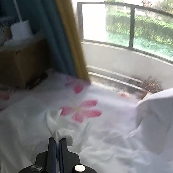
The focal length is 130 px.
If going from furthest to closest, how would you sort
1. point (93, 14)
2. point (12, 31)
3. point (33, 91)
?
point (93, 14)
point (12, 31)
point (33, 91)

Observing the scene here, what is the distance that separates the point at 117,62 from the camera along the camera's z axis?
5.847 feet

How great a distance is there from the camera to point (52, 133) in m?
0.242

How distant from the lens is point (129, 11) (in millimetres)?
1449

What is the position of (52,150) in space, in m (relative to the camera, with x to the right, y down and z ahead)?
(-0.025, 0.049, 0.091)

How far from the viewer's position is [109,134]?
253 mm

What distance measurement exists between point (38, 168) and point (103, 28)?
6.271ft

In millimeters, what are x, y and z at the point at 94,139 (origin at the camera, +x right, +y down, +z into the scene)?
(19, 99, 240)

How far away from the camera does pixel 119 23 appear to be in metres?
1.605

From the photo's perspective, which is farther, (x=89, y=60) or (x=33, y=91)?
(x=89, y=60)

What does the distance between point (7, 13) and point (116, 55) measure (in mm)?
1509

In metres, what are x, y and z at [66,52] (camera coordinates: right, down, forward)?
(-0.053, -0.097, 0.363)

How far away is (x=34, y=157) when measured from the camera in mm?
192

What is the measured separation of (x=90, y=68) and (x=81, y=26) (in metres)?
0.653

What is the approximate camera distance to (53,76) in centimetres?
43.0

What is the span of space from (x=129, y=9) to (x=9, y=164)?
1839 millimetres

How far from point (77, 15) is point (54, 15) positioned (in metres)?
1.714

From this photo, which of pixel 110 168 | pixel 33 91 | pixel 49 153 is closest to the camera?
pixel 49 153

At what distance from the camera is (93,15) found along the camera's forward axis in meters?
1.694

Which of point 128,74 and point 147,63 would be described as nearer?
point 147,63

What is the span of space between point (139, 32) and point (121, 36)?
0.267 m

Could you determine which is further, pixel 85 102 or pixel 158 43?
pixel 158 43

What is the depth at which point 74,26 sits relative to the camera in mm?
294
